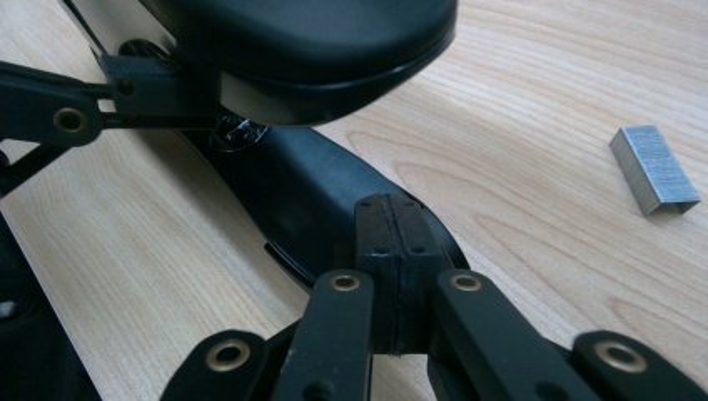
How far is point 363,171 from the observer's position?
13.5 centimetres

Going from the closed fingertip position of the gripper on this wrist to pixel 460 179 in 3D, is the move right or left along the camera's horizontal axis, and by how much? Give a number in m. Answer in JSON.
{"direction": "right", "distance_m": 0.034}

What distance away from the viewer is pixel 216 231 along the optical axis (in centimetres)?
14.8

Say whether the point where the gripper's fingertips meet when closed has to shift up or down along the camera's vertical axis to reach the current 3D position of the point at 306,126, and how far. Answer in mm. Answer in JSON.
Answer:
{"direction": "up", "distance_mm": 17}

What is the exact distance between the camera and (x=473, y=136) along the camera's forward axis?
158 mm

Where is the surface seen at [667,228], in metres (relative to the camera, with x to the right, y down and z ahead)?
(0.110, 0.010, 0.126)

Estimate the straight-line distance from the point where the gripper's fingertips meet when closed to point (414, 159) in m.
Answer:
0.052

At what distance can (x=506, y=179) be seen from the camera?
145mm

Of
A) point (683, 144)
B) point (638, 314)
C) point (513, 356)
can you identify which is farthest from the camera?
point (683, 144)

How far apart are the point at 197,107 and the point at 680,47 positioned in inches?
8.51

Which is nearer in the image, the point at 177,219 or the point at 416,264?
the point at 416,264

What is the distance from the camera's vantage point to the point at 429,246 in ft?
0.217

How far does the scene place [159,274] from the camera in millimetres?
141

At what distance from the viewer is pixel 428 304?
0.068 meters

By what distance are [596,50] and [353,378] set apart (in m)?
0.202

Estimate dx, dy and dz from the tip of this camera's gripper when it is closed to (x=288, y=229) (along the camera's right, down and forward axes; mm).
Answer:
(-32, 4, 16)

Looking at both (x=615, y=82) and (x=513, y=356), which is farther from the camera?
(x=615, y=82)

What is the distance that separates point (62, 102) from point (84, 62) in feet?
0.687

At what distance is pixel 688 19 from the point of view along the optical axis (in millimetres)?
180

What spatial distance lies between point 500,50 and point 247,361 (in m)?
0.189

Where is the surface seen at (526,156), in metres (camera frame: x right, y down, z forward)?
(0.071, -0.018, 0.149)

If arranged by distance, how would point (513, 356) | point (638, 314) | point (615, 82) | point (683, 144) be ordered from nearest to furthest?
point (513, 356) → point (638, 314) → point (683, 144) → point (615, 82)

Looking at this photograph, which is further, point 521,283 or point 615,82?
point 615,82

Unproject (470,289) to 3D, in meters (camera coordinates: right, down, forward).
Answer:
(0.020, 0.015, 0.061)

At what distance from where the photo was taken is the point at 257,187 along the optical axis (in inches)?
5.50

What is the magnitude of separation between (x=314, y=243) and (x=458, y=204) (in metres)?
0.060
